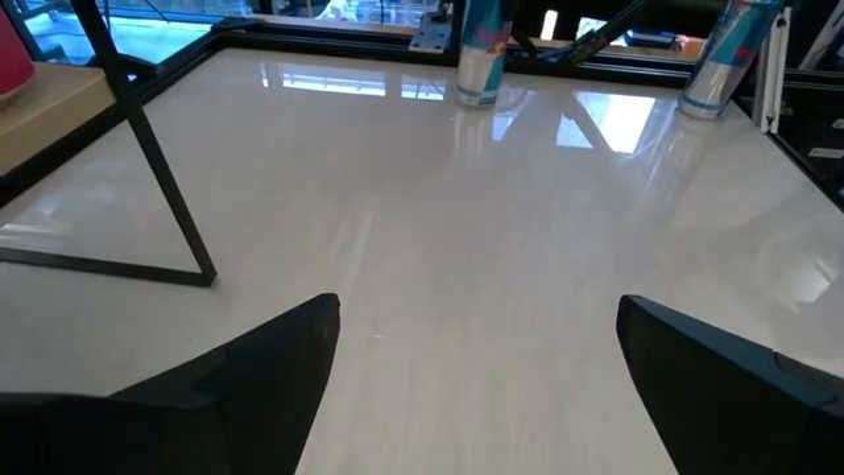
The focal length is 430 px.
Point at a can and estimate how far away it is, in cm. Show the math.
Location: (733, 25)
Endpoints: (707, 43), (749, 65)
Apparent size = sqrt((749 - 707)^2 + (65 - 43)^2) = 47 px
Physical size ≈ 5.4 cm
Distance from the camera = focal length * physical size / apparent size = 430 * 5.4 / 47 = 49.4 cm
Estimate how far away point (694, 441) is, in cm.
7.7
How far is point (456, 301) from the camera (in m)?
0.295
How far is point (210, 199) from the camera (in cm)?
36.0
